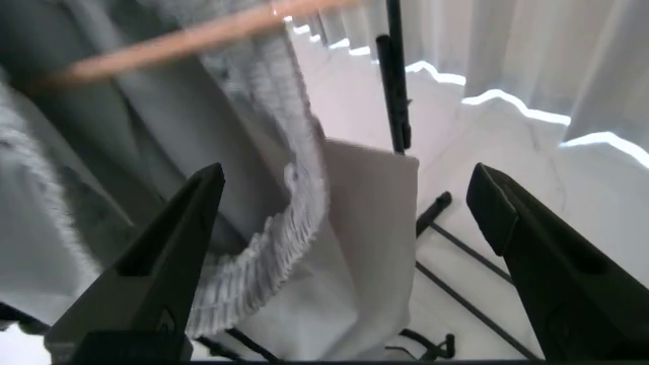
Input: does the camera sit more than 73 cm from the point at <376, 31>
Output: Yep.
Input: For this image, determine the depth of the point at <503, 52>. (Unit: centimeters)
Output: Roughly 119 cm.
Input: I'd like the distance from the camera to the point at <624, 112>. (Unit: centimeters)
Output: Roughly 101 cm.
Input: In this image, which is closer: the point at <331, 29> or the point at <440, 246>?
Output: The point at <440, 246>.
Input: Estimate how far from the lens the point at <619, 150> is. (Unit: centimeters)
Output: Roughly 107 cm.
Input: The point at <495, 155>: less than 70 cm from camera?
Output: Nope.
